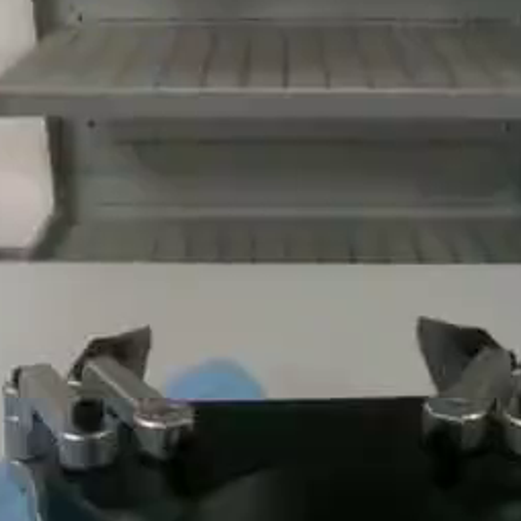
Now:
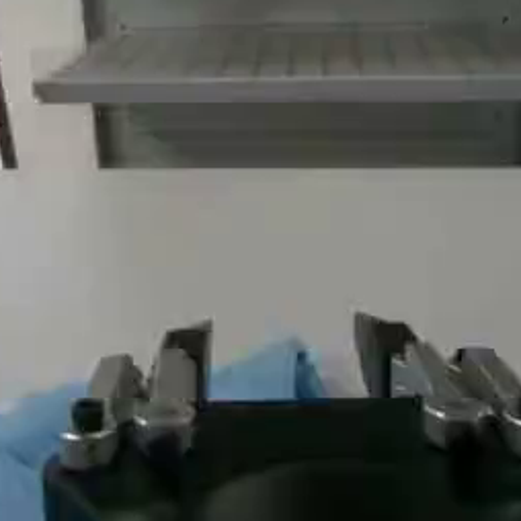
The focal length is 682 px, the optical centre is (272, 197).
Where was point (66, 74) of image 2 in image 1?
[14, 81]
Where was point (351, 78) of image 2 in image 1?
[364, 92]
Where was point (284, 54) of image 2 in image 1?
[276, 56]
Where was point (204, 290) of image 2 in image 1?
out of view
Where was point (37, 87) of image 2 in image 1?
out of view
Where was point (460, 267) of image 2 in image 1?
out of view
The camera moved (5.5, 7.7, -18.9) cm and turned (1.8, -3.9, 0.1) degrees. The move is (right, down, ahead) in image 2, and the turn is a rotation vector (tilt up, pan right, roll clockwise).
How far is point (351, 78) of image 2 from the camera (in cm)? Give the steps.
In image 1: (364, 92)
Lens distortion: small
Corrected for the turn = (364, 92) rotated by (-1.8, 3.9, -0.1) degrees = (411, 113)
Disparity in x = 411 - 351 = 60 px
Pixels from centre = 411 - 272 = 139 px
Depth = (focal length * move right - pixels from centre * move ahead) / disparity = (682 * 5.5 - 139 * (-18.9)) / 60 = (3751 - (-2627.1)) / 60 = 6378.1 / 60 = 106.3 cm
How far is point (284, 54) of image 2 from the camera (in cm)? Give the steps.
In image 1: (276, 56)
Lens distortion: small
Corrected for the turn = (276, 56) rotated by (-1.8, 3.9, -0.1) degrees = (322, 78)
Disparity in x = 322 - 284 = 38 px
Pixels from centre = 322 - 272 = 50 px
Depth = (focal length * move right - pixels from centre * move ahead) / disparity = (682 * 5.5 - 50 * (-18.9)) / 38 = (3751 - (-945)) / 38 = 4696 / 38 = 123.6 cm
